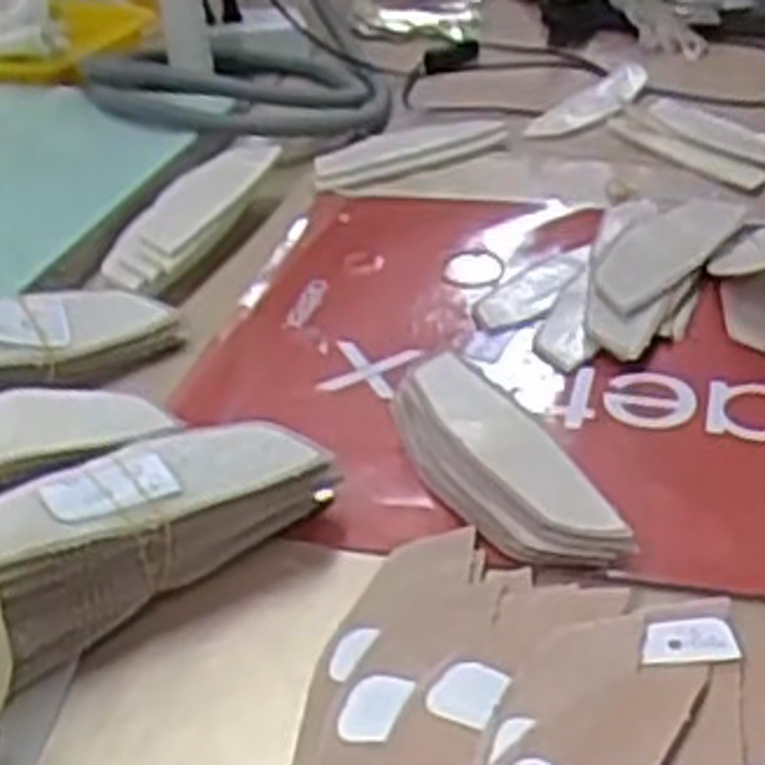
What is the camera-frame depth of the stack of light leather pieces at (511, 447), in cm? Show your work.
Edge pixels: (405, 375), (618, 563)
True size across the view ≈ 14.5 cm
Apparent size = sqrt((618 - 405)^2 + (563 - 375)^2) = 284 px
Focal length ≈ 1370 px
Distance = focal length * true size / apparent size = 1370 * 14.5 / 284 = 69.9 cm
